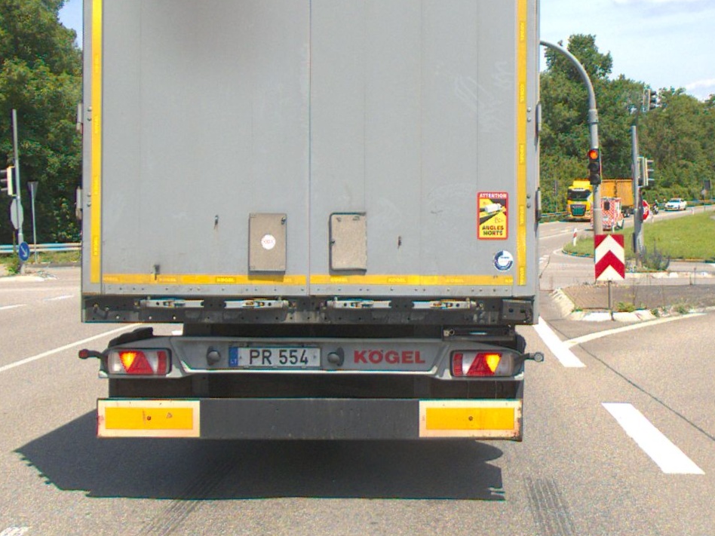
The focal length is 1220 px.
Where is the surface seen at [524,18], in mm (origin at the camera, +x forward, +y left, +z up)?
(6569, -910, 1297)

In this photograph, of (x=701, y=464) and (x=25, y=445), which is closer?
(x=701, y=464)

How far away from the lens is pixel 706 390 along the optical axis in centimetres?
1148

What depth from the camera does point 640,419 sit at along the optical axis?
9.74 m

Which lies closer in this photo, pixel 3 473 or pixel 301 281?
pixel 301 281

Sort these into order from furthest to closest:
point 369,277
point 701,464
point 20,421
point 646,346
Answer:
point 646,346
point 20,421
point 701,464
point 369,277

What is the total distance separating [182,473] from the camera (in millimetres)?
7270

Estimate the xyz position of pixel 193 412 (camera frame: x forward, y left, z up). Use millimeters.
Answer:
(6870, 908, -768)

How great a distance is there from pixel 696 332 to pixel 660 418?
26.7 feet

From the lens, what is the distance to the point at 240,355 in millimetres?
6886

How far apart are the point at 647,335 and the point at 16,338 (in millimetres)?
9073

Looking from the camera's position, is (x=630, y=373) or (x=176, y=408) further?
(x=630, y=373)

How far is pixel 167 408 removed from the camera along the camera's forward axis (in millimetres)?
6893

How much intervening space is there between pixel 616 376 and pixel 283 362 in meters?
6.56

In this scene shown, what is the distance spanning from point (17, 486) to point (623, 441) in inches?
163

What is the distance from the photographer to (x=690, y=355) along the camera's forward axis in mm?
14510

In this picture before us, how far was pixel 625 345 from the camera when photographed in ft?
52.5

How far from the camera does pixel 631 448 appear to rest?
8.39 meters

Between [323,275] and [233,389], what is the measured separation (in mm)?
1346

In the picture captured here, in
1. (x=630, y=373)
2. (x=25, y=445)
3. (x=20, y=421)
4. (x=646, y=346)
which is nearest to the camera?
(x=25, y=445)

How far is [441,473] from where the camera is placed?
702cm

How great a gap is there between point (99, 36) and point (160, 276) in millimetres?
1299

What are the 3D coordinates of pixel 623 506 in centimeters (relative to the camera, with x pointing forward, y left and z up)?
(672, -148, -126)
